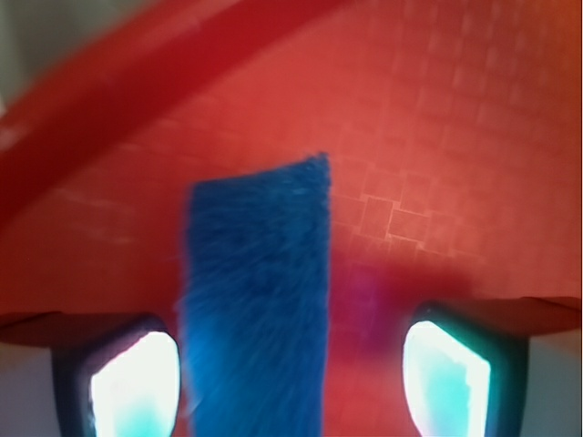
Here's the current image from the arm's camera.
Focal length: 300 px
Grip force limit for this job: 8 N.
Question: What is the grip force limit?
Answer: 8 N

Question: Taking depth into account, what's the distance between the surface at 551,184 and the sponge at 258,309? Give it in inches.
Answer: 4.5 inches

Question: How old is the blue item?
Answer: Can't tell from the photo.

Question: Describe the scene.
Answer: A blue strip with a fuzzy-looking surface lies on a red, grid-textured surface with a raised, curved rim. Two gripper fingers with brightly glowing pads reach in from the lower left and lower right, on either side of the strip.

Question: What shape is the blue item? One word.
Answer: Rectangular

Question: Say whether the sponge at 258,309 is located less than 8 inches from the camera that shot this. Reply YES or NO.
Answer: YES

